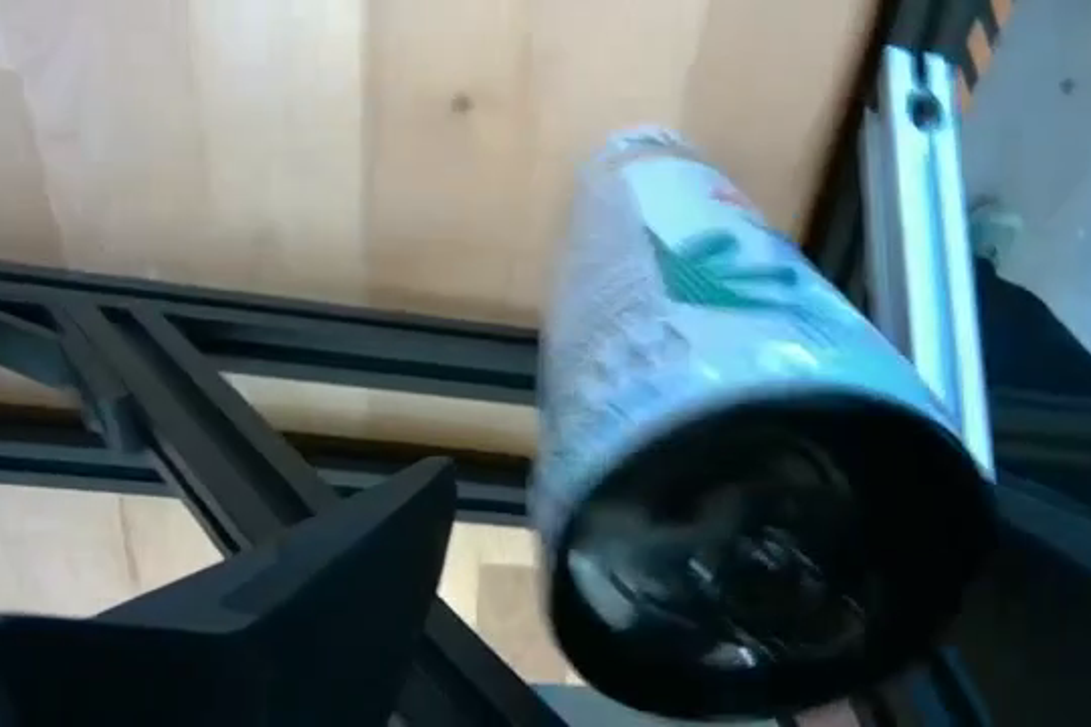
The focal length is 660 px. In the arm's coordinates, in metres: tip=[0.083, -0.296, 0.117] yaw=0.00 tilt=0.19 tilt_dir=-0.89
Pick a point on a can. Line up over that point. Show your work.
Can: pixel (760, 497)
Going straight down, the gripper lands at: (672, 484)
Error right in the image: about 0.010 m
Error up in the image: about 0.007 m
Image right, in the arm's axes = (cos(yaw), sin(yaw)) = (cos(0.00), sin(0.00)) = (1.000, 0.000)
Image up, in the arm's axes = (-sin(yaw), cos(yaw)) = (0.000, 1.000)
Move = error right * image right + error up * image up = 0.010 * (1.000, 0.000) + 0.007 * (0.000, 1.000) = (0.010, 0.007) m
New position = tip + move = (0.083, -0.296) + (0.010, 0.007) = (0.093, -0.289) m
Distance to move = sqrt(0.010^2 + 0.007^2) = 0.012 m
Lined up before the move (within 0.02 m)? 0.012 < 0.02, so yes
